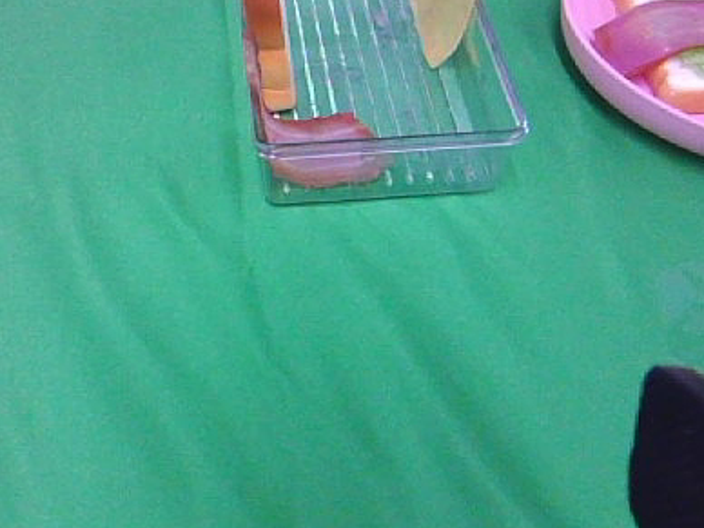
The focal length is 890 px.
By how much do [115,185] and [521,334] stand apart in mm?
215

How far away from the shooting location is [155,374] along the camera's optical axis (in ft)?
1.298

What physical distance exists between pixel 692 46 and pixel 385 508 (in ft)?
1.005

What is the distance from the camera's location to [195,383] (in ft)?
1.294

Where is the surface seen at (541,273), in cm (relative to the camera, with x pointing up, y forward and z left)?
(-0.4, 44.7, -9.1)

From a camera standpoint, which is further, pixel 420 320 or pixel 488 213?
pixel 488 213

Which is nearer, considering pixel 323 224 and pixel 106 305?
pixel 106 305

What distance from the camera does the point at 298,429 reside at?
15.23 inches

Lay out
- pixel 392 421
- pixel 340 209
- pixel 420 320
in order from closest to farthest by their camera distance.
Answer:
pixel 392 421
pixel 420 320
pixel 340 209

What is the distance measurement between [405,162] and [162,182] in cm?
12.7

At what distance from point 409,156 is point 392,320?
0.267 ft

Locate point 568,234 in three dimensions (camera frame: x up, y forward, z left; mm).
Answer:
(15, 462, -108)

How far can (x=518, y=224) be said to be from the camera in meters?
0.464

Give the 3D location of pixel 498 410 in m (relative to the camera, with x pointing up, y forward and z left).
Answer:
(-0.063, 0.401, -0.062)

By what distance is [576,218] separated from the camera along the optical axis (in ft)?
1.538

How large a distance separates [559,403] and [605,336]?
0.044m

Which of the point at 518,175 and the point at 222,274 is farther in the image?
the point at 518,175

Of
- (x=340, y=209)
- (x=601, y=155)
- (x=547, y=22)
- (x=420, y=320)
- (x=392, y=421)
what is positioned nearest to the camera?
(x=392, y=421)

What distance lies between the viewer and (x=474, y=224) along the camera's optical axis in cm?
46.1

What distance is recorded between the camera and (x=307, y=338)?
0.413m

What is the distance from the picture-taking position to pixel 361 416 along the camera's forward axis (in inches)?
15.48

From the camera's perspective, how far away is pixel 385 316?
1.391 feet
